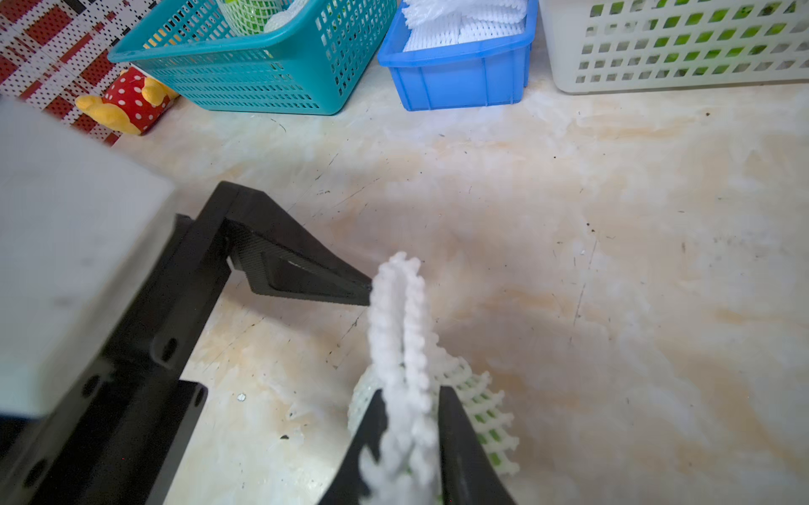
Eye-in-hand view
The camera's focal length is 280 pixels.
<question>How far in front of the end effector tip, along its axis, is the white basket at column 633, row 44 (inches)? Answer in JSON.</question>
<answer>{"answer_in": 7}</answer>
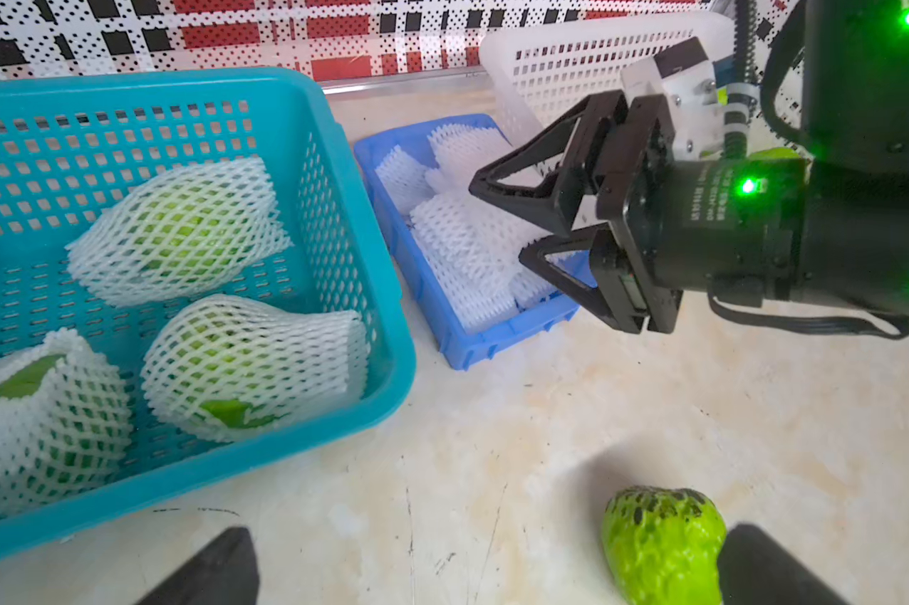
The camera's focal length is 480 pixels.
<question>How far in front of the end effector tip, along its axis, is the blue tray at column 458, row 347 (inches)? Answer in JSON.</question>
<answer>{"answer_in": 9}</answer>
